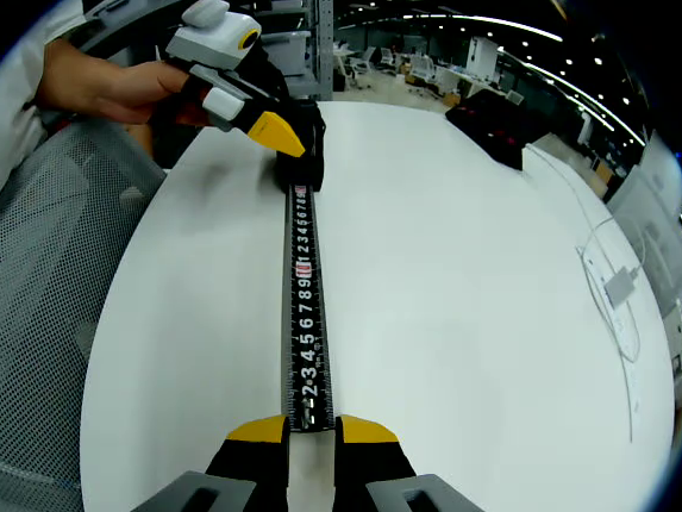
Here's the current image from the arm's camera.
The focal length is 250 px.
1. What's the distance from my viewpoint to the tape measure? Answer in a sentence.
The depth is 0.12 metres.
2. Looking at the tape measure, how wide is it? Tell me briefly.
0.02 metres or so.
